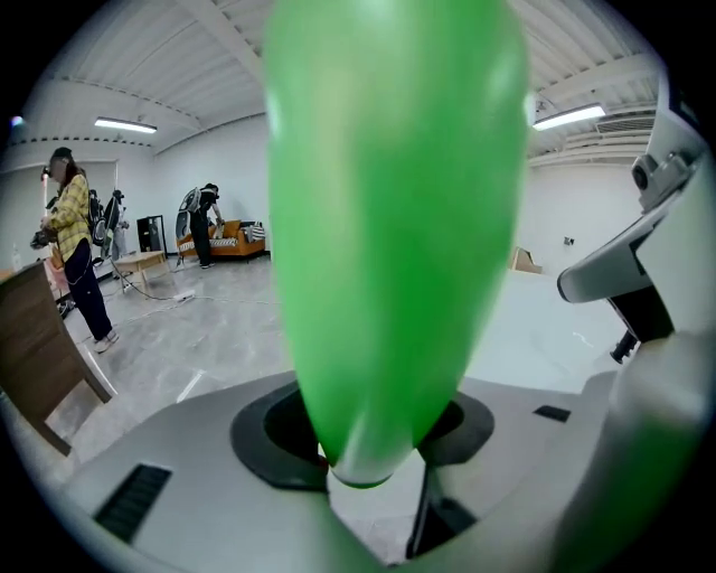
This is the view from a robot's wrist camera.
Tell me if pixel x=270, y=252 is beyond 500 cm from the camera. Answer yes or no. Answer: No.
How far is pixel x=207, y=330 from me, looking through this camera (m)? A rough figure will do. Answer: 0.93 m.
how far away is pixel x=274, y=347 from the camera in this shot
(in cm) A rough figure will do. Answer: 90 cm.
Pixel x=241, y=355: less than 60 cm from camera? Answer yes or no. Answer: No.
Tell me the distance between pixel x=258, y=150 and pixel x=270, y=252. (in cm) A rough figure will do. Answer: 187 cm.
